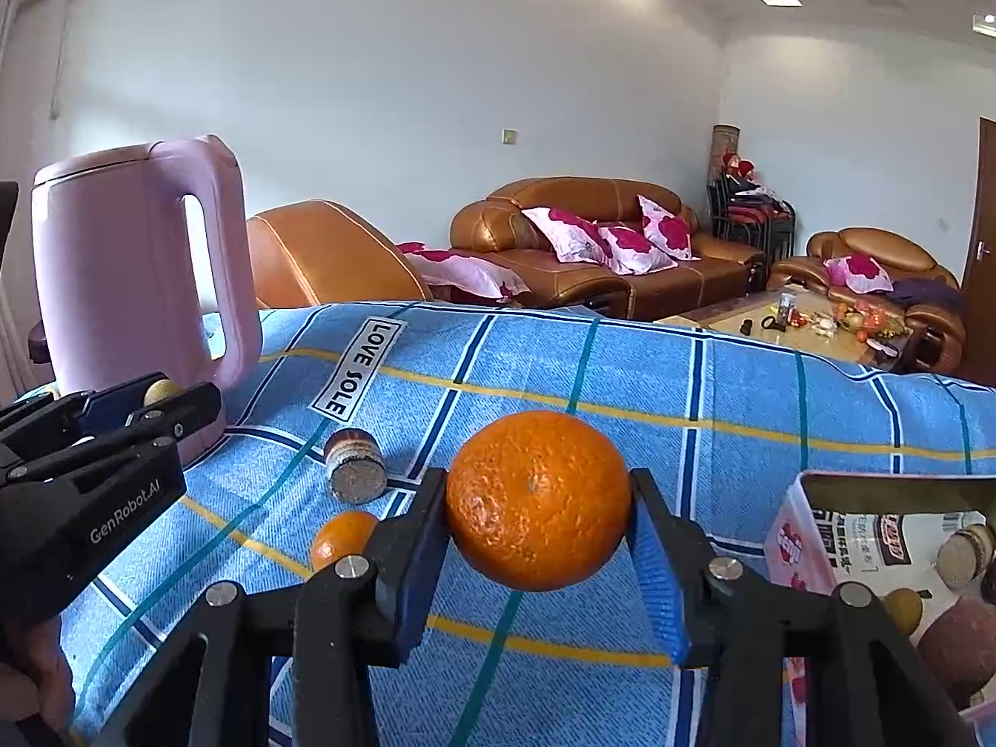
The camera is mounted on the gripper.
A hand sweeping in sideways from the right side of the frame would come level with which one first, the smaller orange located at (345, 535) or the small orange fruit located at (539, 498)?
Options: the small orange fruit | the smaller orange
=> the small orange fruit
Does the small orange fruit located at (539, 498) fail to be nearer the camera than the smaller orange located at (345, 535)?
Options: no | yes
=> no
